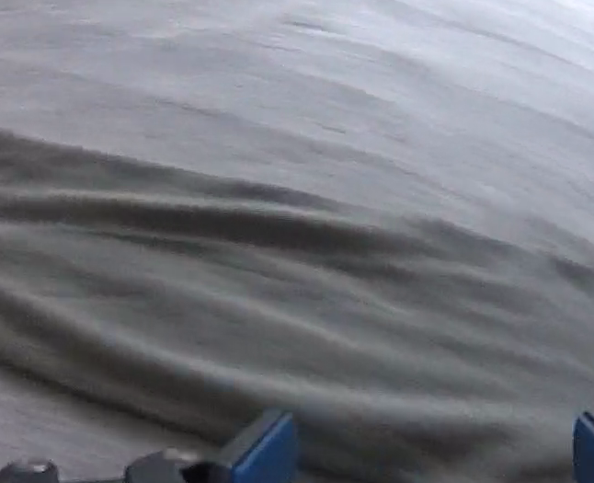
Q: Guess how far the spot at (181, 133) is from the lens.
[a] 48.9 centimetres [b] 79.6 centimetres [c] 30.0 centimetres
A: c
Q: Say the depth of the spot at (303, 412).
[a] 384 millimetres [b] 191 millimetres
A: b
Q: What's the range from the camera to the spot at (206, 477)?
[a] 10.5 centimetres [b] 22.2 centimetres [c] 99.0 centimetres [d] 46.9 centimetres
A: a
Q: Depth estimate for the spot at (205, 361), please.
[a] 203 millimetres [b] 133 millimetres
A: a
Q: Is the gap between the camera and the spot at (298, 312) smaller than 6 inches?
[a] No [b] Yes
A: a
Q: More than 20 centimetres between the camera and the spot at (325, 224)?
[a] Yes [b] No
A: a
